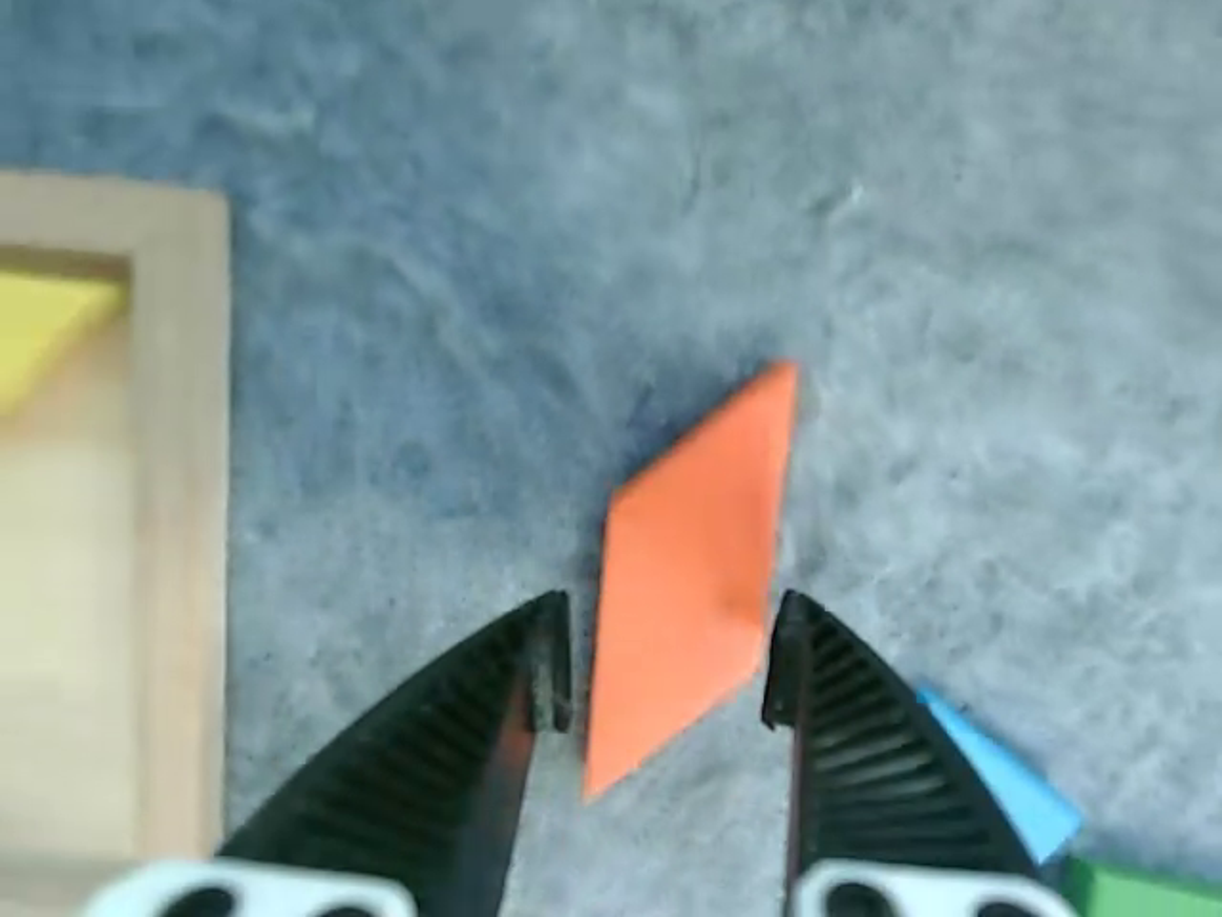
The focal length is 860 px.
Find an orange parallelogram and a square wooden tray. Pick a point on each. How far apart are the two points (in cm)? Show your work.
Orange parallelogram: pixel (690, 545), depth ~ 13.0 cm
Square wooden tray: pixel (117, 449), depth ~ 12.7 cm
Offset in the image plane ~ 8.6 cm
Depth offset = 13.0 - 12.7 = 0.3 cm
Distance = sqrt(offset in the image plane**2 + depth offset**2) = sqrt(8.6**2 + 0.3**2) = 8.6 cm
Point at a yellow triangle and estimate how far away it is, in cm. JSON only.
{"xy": [48, 310], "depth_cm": 11.6}
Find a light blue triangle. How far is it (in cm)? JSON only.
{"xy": [1045, 820], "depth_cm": 13.9}
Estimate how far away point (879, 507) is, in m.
0.136
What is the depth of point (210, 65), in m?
0.120
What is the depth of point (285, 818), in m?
0.081
